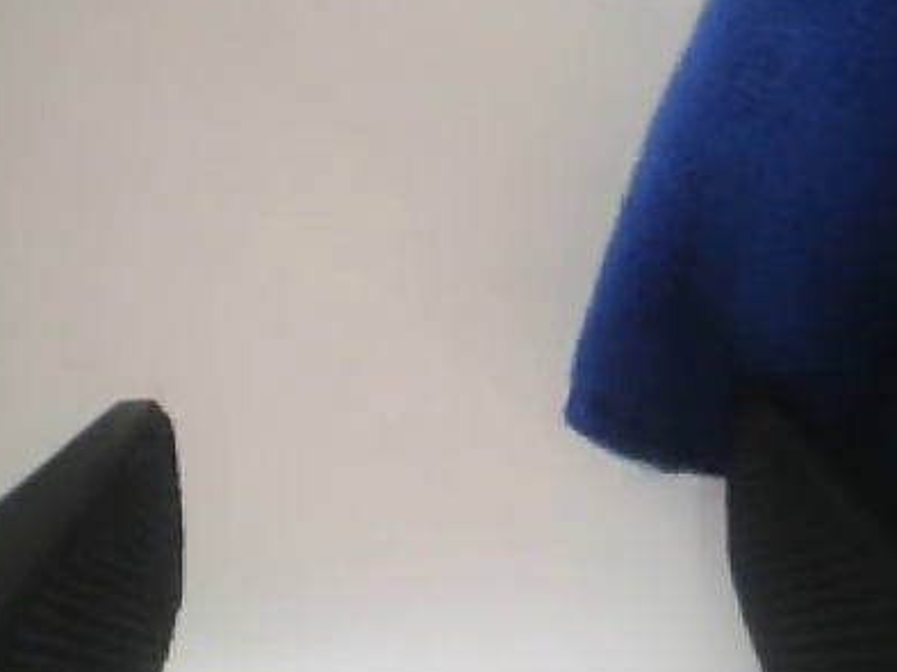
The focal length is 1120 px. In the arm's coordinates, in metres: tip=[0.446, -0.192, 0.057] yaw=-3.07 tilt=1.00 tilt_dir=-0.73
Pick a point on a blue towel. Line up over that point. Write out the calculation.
Blue towel: at (893, 217)
Where the gripper would land: (702, 487)
Gap right in the picture ≈ 0.041 m
Gap up in the picture ≈ 0.025 m
Picture right, in the arm's axes = (cos(yaw), sin(yaw)) = (cos(-3.07), sin(-3.07)) = (-0.997, -0.072)
Picture up, in the arm's axes = (-sin(yaw), cos(yaw)) = (0.072, -0.997)
Move = gap right · picture right + gap up · picture up = 0.041 · (-0.997, -0.072) + 0.025 · (0.072, -0.997) = (-0.039, -0.028) m
Target = tip + move = (0.446, -0.192) + (-0.039, -0.028) = (0.407, -0.220) m
Distance to move = √((-0.039)² + (-0.028)²) = 0.048 m
Lined up to begin with (within 0.02 m)? 0.048 ≥ 0.02, so no
